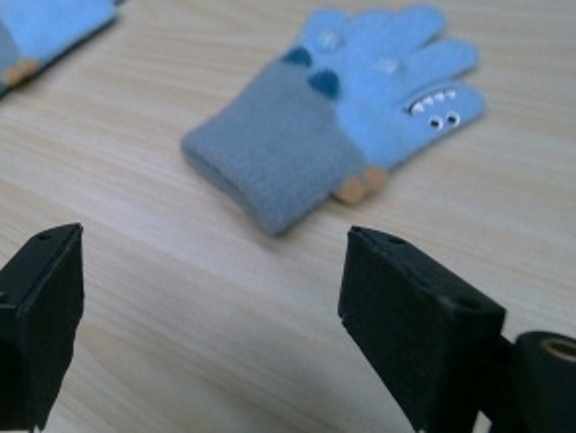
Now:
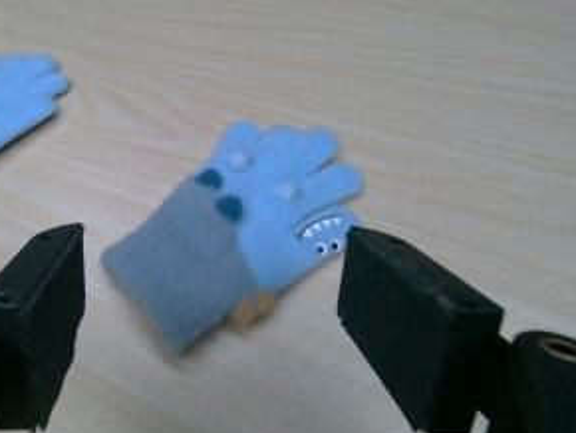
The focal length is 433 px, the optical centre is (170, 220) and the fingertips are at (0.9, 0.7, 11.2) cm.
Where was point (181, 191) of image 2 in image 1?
[265, 74]
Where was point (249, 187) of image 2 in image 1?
[343, 66]
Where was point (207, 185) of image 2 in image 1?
[296, 64]
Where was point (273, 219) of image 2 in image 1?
[375, 95]
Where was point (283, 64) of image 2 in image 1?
out of view
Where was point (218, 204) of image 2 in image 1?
[311, 80]
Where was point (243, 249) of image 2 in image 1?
[344, 125]
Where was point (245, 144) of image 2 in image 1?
[333, 27]
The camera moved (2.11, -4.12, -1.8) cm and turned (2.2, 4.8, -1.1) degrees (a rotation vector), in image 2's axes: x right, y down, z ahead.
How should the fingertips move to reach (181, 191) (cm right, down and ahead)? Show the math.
Same point in image 1: (265, 74)
Lens distortion: small
With the camera's turn undone = (265, 74) rotated by (-2.2, -4.8, 1.1) degrees = (229, 96)
Shift in y = 96 - 191 = -95 px
Pixels from centre = 96 - 220 = -124 px
Depth = (focal length × move down - pixels from centre × move ahead) / shift = (433 × (-4.12) - (-124) × (-1.8)) / (-95) = (-1783.96 - 223.2) / (-95) = -2007.16 / (-95) = 21.1 cm
Right of the camera = (x - centre x) × depth / focal length = (181 - 170) × 21.1 / 433 = 0.5 cm
Down from the camera = (y - centre y) × depth / focal length = (191 - 220) × 21.1 / 433 = -1.4 cm
From the fingertips = (right, down, depth) - fingertips = (0.5, -1.4, 21.1) - (0.9, 0.7, 11.2) = (-0.4, -2.1, 9.9) cm
Between the fingers? no
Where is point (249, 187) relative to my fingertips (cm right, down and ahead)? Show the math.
Same point in image 1: (343, 66)
Lens distortion: small
With the camera's turn undone = (343, 66) rotated by (-2.2, -4.8, 1.1) degrees = (303, 92)
Shift in y = 92 - 187 = -95 px
Pixels from centre = 92 - 220 = -128 px
Depth = (focal length × move down - pixels from centre × move ahead) / shift = (433 × (-4.12) - (-128) × (-1.8)) / (-95) = (-1783.96 - 230.4) / (-95) = -2014.36 / (-95) = 21.2 cm
Right of the camera = (x - centre x) × depth / focal length = (249 - 170) × 21.2 / 433 = 3.9 cm
Down from the camera = (y - centre y) × depth / focal length = (187 - 220) × 21.2 / 433 = -1.6 cm
From the fingertips = (right, down, depth) - fingertips = (3.9, -1.6, 21.2) - (0.9, 0.7, 11.2) = (3.0, -2.3, 10.0) cm
Between the fingers? no
